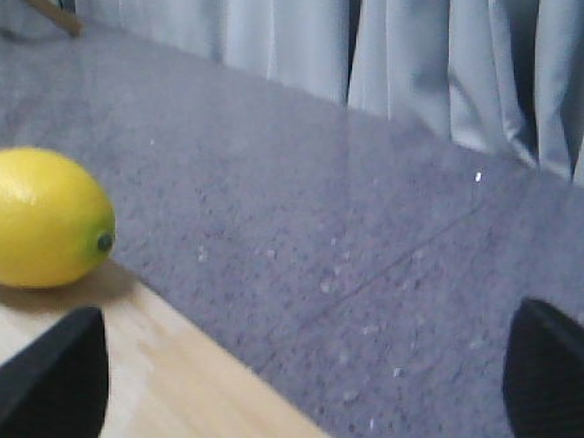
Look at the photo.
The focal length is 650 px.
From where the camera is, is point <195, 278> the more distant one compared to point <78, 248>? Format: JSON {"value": true}
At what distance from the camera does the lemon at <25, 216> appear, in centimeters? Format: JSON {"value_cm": 28.6}
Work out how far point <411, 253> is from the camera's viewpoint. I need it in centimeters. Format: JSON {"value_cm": 40.0}
